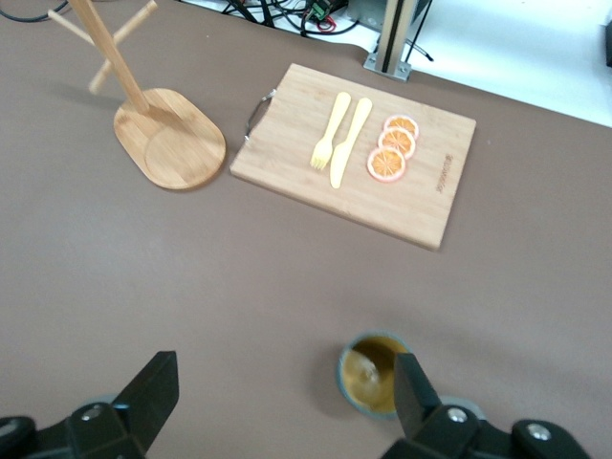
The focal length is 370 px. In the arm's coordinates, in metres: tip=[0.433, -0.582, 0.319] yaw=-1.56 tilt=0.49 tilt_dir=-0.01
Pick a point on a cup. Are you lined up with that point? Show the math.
Cup: pixel (370, 376)
Spot straight below the gripper: (300, 386)
Offset right in the picture ≈ 0.088 m
Offset up in the picture ≈ 0.010 m
Picture right, in the arm's axes = (cos(yaw), sin(yaw)) = (cos(-1.56), sin(-1.56)) = (0.011, -1.000)
Picture up, in the arm's axes = (-sin(yaw), cos(yaw)) = (1.000, 0.011)
Move = offset right × picture right + offset up × picture up = 0.088 × (0.011, -1.000) + 0.010 × (1.000, 0.011) = (0.011, -0.088) m
New position = tip + move = (0.433, -0.582) + (0.011, -0.088) = (0.444, -0.670) m
Distance to move = √(0.011² + (-0.088)²) = 0.089 m
Lined up (within 0.02 m)? 0.089 ≥ 0.02, so no
